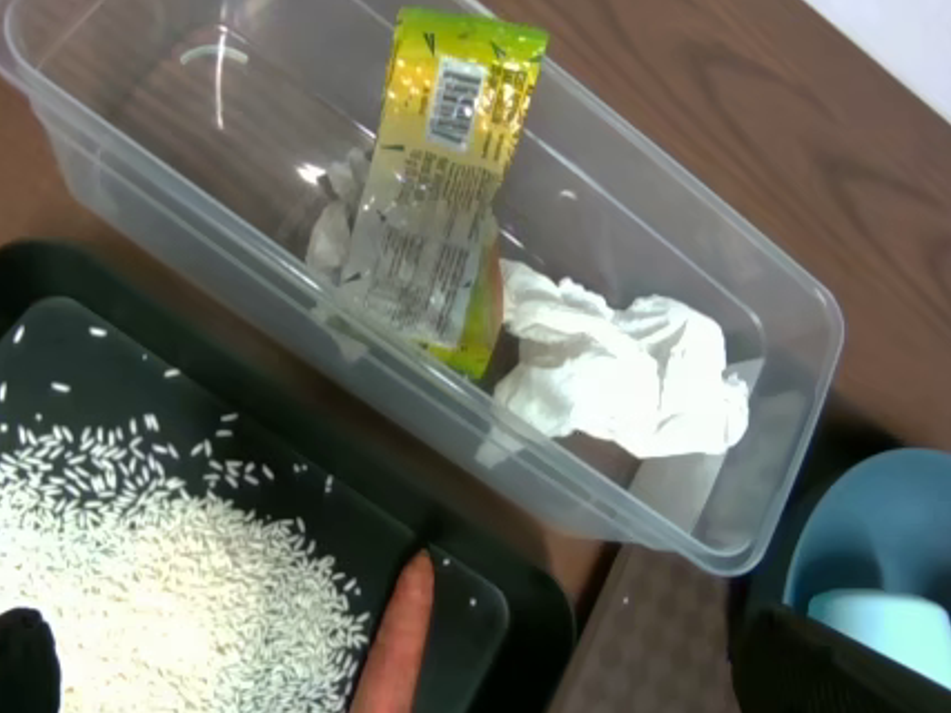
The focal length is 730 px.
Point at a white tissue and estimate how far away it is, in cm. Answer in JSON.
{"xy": [620, 379], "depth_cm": 30.6}
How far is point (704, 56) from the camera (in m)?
0.435
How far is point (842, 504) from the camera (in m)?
0.374
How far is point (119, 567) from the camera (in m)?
0.281
